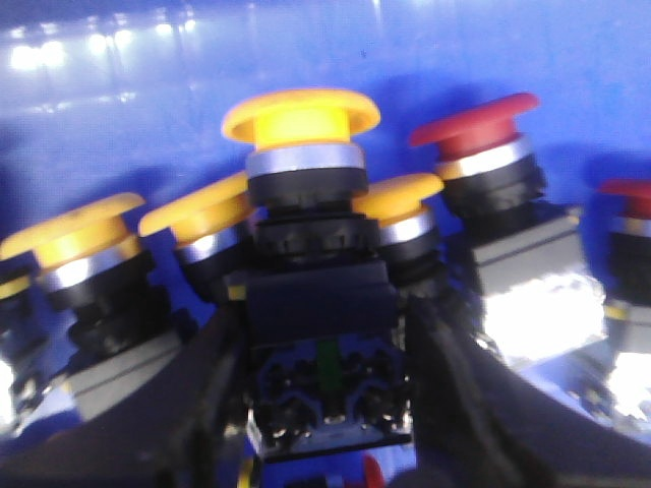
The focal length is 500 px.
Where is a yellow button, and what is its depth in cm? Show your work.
Pixel: (308, 116)
Edges: (223, 124), (378, 110)
Apparent span = √((378 - 223)² + (124 - 110)²) = 156 px
Actual span ≈ 3.7 cm
Distance = focal length · actual span / apparent span = 500 · 3.7 / 156 = 11.9 cm
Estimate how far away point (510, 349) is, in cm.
14.6
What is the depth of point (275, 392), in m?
0.110
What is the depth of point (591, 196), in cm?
17.4
